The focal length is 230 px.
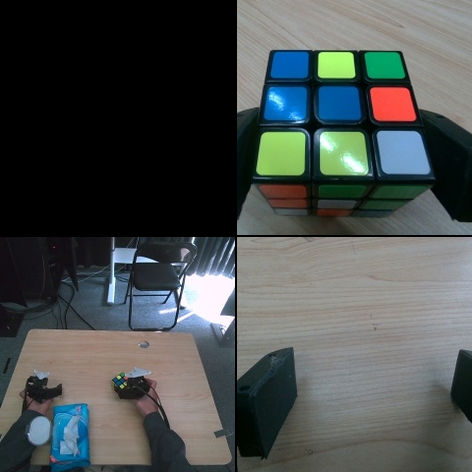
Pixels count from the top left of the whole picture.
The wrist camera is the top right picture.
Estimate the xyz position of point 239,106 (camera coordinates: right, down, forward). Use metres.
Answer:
(-0.074, -0.007, 0.139)

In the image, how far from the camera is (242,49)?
0.545 ft

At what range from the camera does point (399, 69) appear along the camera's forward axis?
0.088 m

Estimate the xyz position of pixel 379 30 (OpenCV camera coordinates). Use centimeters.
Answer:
(1.9, -7.2, 19.7)

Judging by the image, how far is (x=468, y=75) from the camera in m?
0.180

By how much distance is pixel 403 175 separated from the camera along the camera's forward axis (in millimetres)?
64

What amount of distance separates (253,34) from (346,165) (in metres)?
0.160

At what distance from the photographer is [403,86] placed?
84mm

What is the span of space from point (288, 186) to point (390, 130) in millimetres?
34

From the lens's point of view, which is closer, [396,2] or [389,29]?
[389,29]

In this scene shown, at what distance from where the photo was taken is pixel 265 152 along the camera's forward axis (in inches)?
2.45

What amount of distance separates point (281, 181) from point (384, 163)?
28mm

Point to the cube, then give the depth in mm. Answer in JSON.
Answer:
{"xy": [340, 102], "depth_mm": 76}

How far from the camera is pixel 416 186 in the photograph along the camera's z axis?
0.213ft

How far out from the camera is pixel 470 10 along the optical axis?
0.225 meters

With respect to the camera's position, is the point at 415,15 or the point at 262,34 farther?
the point at 415,15

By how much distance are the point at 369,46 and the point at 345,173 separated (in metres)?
0.142

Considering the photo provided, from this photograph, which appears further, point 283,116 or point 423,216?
point 423,216
